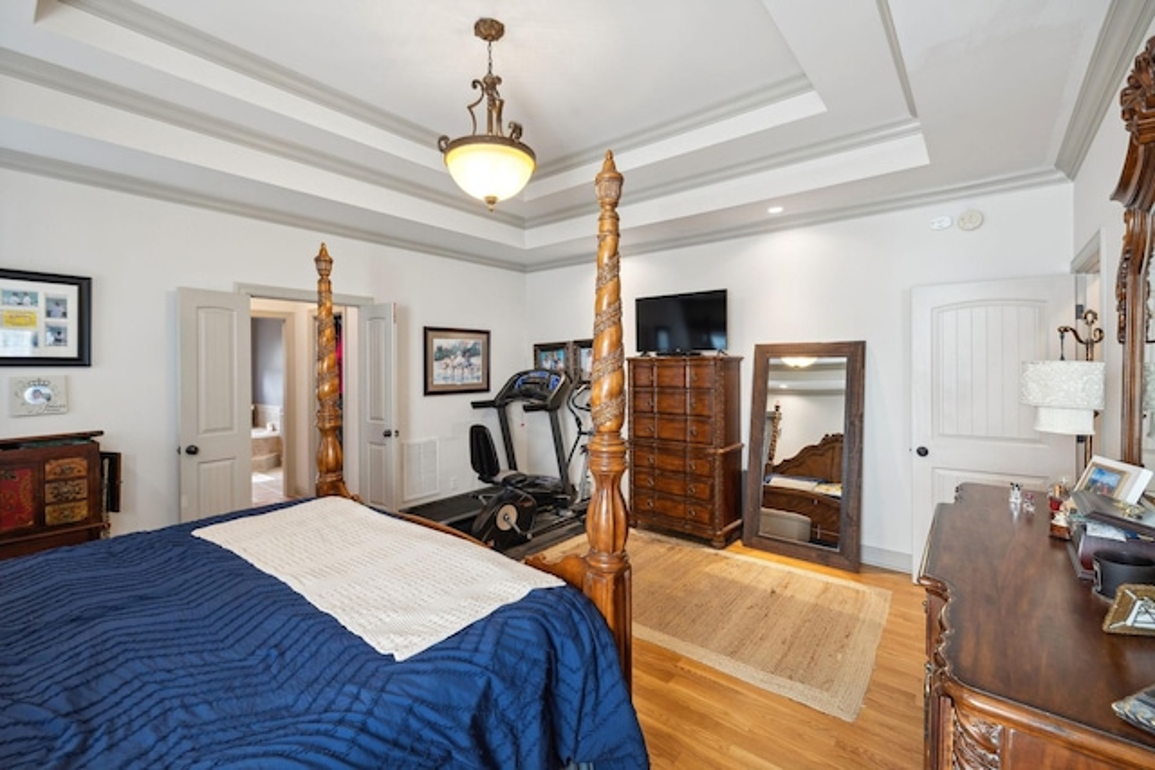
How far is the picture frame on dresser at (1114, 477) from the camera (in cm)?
147.6
